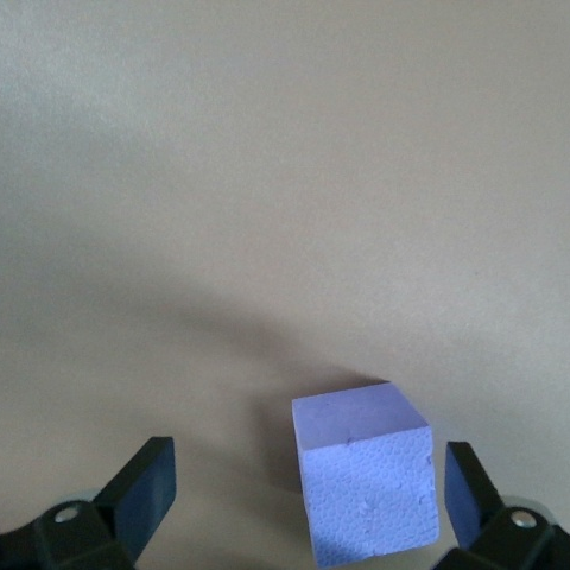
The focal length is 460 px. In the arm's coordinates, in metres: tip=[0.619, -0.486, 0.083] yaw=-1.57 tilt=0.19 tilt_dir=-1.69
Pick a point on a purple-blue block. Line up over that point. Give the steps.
Purple-blue block: at (363, 439)
Spot straight below the gripper: (290, 387)
Offset right in the picture: about 0.027 m
Offset up in the picture: about -0.008 m
Picture right, in the arm's axes = (cos(yaw), sin(yaw)) = (cos(-1.57), sin(-1.57)) = (0.001, -1.000)
Picture up, in the arm's axes = (-sin(yaw), cos(yaw)) = (1.000, 0.001)
Move = offset right * picture right + offset up * picture up = 0.027 * (0.001, -1.000) + (-0.008) * (1.000, 0.001) = (-0.008, -0.027) m
Target = tip + move = (0.619, -0.486) + (-0.008, -0.027) = (0.611, -0.513) m
Distance to move = sqrt((-0.008)^2 + (-0.027)^2) = 0.028 m
Lined up to begin with (within 0.02 m)? 0.028 >= 0.02, so no
